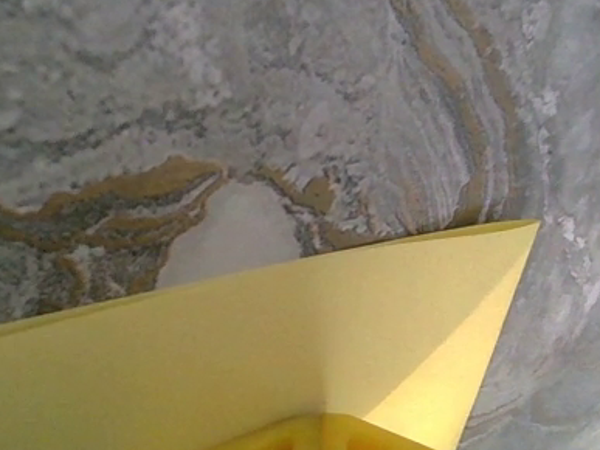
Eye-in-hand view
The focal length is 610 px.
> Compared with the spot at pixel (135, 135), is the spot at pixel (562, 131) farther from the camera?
yep
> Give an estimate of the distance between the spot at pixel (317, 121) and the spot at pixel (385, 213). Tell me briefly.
~20 mm
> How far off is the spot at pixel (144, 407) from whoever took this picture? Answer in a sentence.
It's 68 mm away.
